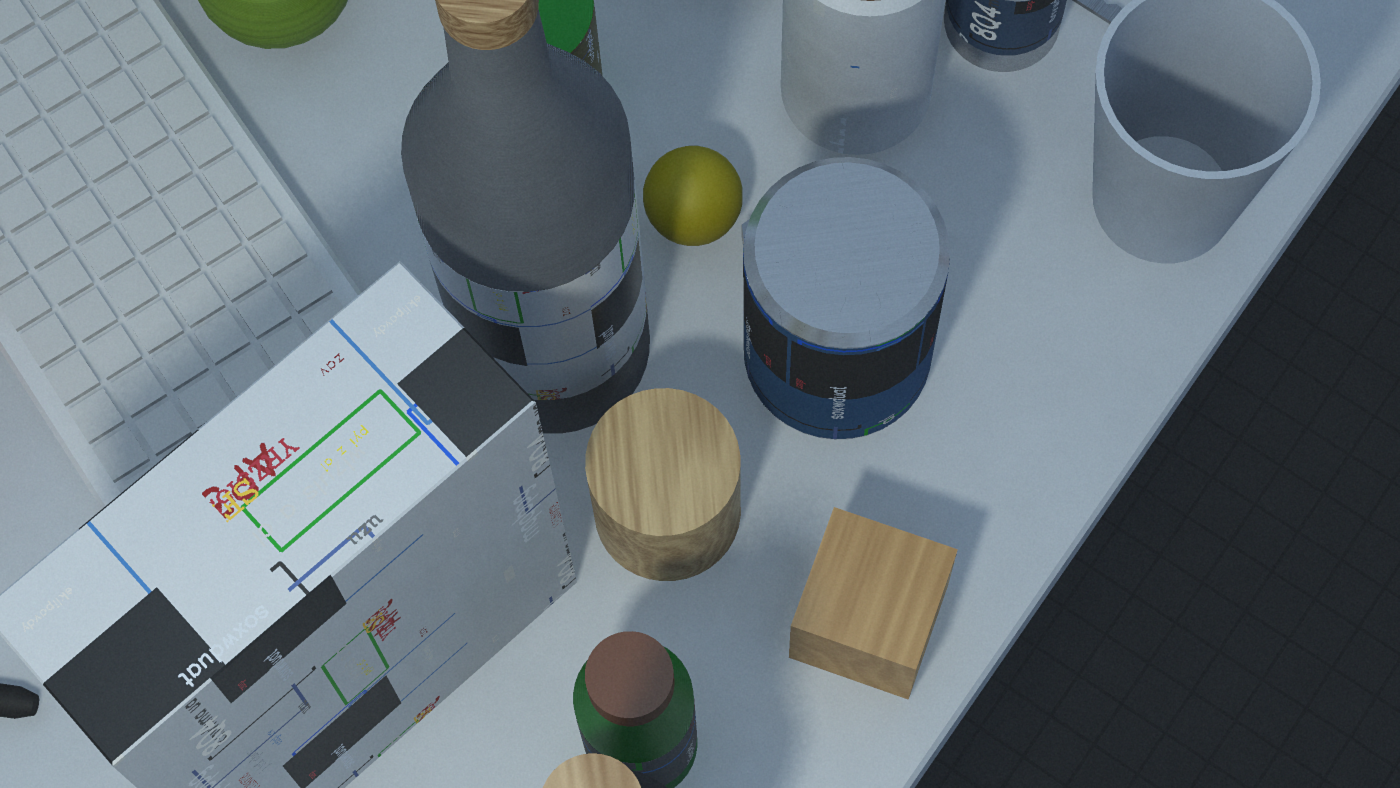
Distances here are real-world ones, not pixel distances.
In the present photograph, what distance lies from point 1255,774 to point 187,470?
126.6 cm

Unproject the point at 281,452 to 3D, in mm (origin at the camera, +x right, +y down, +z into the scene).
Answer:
(-129, 18, 812)

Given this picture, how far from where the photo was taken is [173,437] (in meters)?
1.02

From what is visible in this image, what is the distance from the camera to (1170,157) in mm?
1066

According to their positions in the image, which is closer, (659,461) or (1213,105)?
(659,461)

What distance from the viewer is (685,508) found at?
37.78 inches

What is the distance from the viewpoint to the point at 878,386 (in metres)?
0.98

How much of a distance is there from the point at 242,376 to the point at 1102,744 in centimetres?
104.9

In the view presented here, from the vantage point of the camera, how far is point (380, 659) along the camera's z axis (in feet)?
2.95

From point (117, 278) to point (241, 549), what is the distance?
27.3 cm

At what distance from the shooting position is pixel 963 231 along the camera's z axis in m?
1.06

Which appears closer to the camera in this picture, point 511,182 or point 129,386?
point 511,182

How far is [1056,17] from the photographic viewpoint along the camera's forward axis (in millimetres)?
1057

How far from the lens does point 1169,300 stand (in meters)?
1.05

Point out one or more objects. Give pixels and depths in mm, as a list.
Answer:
- cylinder (664, 483): 963 mm
- block (871, 602): 960 mm

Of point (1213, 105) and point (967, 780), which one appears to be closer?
point (1213, 105)

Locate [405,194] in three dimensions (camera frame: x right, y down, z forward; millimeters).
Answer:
(-120, -81, 1070)

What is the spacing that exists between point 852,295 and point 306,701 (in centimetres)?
23.7
